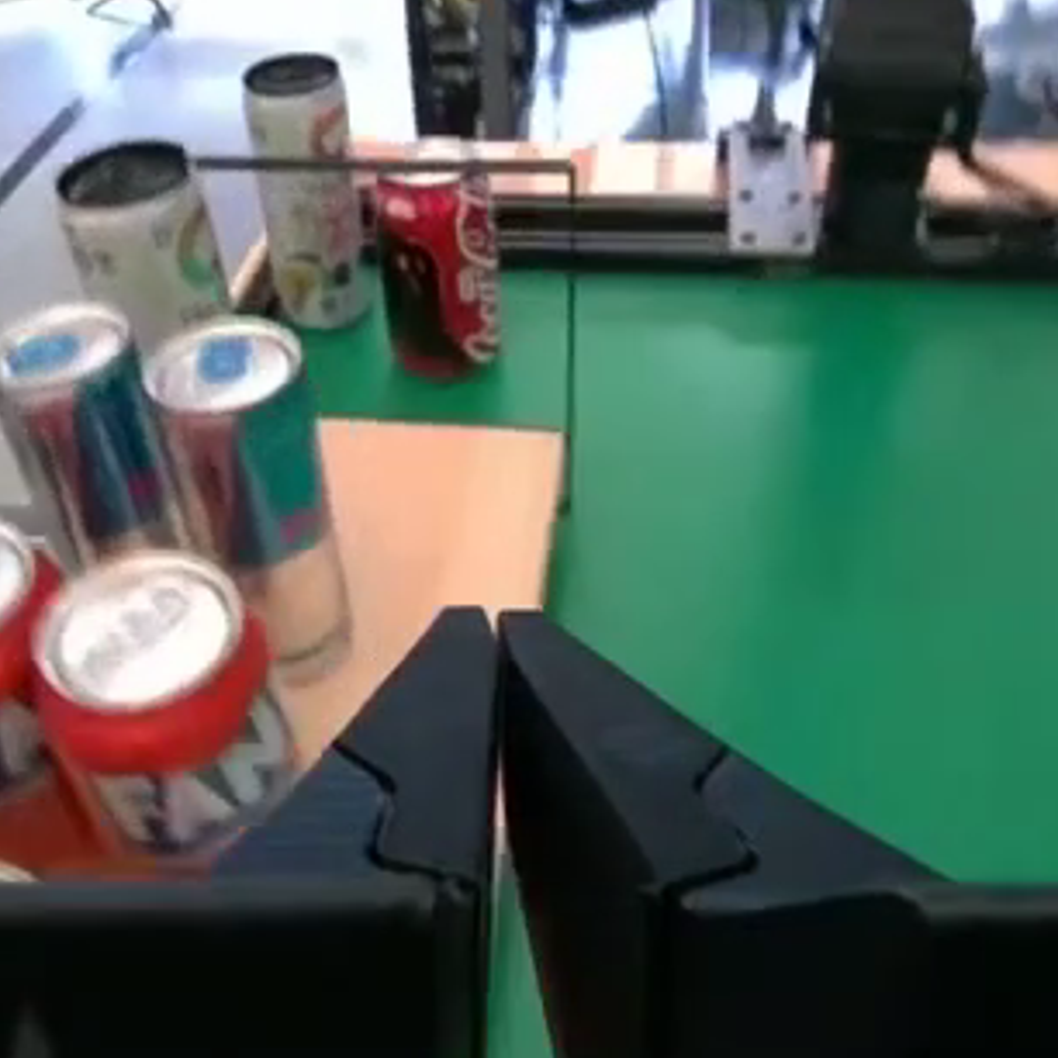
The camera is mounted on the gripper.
(1) Whats the length of the tall can seen at column 226, row 378
Solution: 0.140 meters
(2) Would the tall can seen at column 226, row 378 make it through a 0.02 meters-wide passage?
Solution: nope
(3) Who is nearer to the camera, the wooden board seen at column 451, row 523 or the tall can seen at column 226, row 378?
Solution: the tall can
